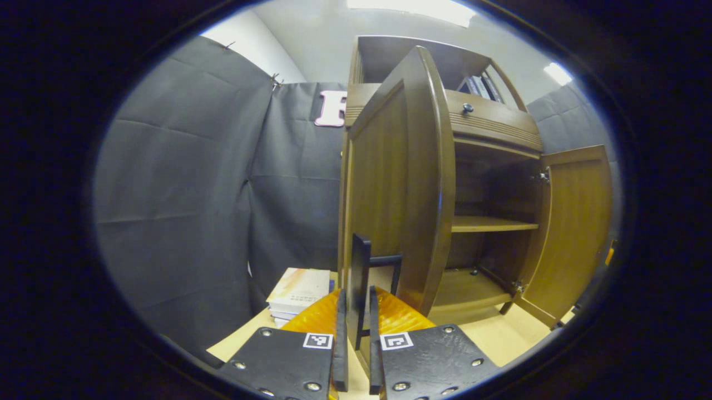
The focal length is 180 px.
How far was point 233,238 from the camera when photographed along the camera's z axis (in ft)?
2.485

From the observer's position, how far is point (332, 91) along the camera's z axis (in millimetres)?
1120

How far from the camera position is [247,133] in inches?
33.63

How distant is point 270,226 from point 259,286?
0.469 metres

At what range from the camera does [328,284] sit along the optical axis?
0.573 metres

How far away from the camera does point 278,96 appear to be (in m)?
1.038

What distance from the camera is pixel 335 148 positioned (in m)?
1.065

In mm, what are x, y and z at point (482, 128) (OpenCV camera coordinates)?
(320, -210, 323)

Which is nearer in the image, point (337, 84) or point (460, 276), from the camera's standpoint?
point (460, 276)

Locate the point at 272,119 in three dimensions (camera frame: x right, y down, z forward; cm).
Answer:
(-55.6, -64.4, 100.3)

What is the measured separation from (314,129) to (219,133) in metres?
0.604

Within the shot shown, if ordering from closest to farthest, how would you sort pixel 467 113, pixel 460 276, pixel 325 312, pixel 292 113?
pixel 325 312 → pixel 467 113 → pixel 460 276 → pixel 292 113

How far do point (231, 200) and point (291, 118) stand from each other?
0.729m

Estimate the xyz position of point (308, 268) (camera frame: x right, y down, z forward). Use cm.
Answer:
(-28.4, 46.6, 102.4)

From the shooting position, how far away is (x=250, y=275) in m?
0.872

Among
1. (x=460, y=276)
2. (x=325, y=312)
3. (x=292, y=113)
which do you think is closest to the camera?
(x=325, y=312)

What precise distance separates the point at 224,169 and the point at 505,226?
1.165 meters

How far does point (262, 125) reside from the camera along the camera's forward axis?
3.220 feet

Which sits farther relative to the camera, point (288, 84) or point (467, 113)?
point (288, 84)

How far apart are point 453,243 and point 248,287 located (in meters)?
1.155

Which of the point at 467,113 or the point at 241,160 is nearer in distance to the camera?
the point at 467,113

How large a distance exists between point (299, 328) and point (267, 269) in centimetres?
108.0

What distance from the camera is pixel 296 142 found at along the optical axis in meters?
1.024
